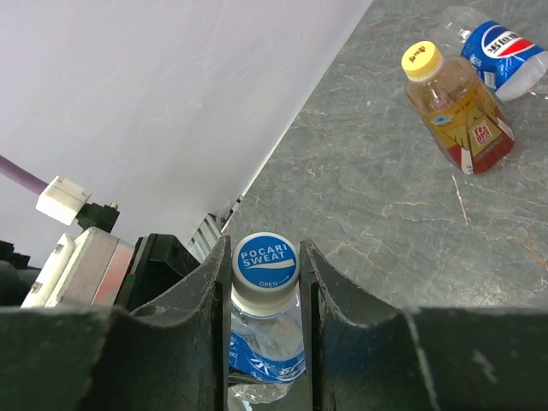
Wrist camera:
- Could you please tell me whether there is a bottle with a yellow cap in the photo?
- Yes, there is.
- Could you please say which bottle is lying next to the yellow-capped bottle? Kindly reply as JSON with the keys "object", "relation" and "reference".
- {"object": "Pepsi bottle", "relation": "next to", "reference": "yellow-capped bottle"}
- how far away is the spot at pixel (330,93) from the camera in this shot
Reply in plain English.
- It's about 632 mm away.
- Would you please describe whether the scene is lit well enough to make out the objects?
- Yes, the lighting is even and bright enough to make out the objects clearly.
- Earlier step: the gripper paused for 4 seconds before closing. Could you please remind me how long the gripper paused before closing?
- The gripper paused for 4 seconds before closing.
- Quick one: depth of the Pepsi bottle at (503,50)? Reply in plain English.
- Close to 366 mm.
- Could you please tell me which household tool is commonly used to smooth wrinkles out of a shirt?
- A clothes iron.
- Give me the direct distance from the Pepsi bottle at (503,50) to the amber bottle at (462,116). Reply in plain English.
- Approximately 130 mm.
